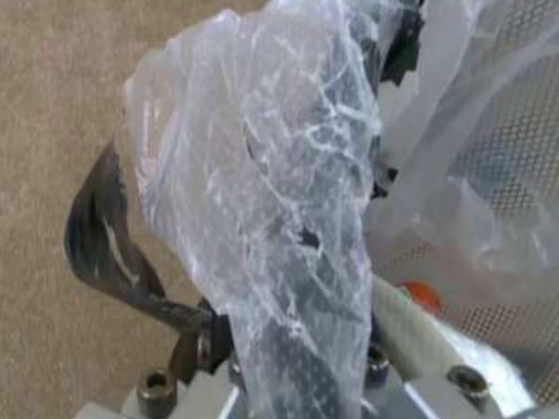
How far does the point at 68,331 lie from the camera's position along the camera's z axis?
410mm

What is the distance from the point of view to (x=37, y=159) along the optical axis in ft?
1.52

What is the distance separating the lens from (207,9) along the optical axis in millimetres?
619

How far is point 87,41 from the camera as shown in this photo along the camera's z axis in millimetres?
538

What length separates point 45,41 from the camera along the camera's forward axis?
52.1 cm

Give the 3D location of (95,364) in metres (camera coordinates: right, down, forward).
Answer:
(-0.175, 0.110, 0.407)

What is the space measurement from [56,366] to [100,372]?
0.132ft

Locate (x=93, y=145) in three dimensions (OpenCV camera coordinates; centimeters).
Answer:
(-20.7, -5.3, 49.0)

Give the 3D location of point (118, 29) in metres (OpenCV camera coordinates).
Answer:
(-0.201, -0.168, 0.559)

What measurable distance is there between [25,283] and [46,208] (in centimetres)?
6.4

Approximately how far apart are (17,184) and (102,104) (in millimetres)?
117

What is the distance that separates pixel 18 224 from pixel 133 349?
151 millimetres

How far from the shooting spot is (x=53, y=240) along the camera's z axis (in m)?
0.44

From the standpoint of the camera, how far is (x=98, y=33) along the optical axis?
0.55 metres

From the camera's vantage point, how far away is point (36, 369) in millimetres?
388

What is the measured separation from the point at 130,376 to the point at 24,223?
0.523ft

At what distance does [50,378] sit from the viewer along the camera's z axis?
1.276 ft
